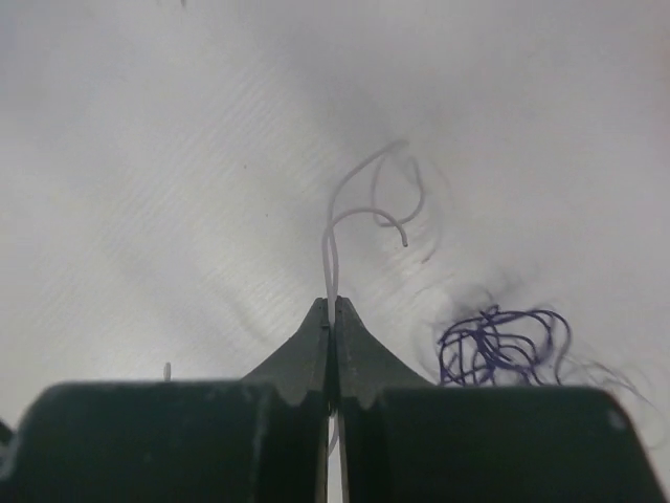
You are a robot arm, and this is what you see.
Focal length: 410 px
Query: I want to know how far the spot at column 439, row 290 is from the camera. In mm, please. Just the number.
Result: 232
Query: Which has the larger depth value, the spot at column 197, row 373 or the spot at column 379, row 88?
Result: spot at column 197, row 373
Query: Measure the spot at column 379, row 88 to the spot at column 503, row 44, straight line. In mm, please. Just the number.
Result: 64
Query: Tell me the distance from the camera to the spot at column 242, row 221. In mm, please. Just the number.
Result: 227
